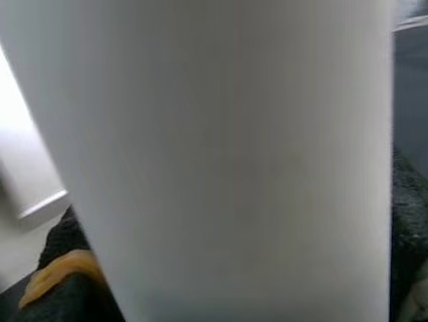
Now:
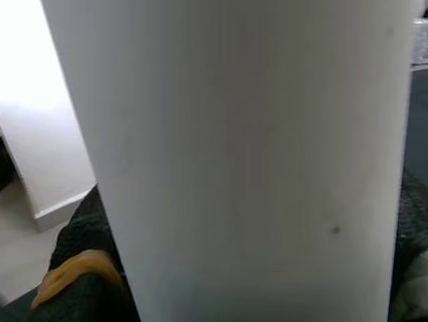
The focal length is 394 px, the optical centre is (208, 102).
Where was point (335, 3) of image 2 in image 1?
out of view
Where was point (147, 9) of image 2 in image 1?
out of view
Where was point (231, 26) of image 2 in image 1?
out of view
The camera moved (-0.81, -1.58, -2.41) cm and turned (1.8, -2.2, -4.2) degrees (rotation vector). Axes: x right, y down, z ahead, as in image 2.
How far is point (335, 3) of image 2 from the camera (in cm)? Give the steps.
In image 1: out of view, so can't triangulate
Depth by eye ~ 4.8 cm
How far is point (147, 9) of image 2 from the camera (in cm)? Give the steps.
In image 1: out of view, so can't triangulate
Depth by eye ~ 4.8 cm
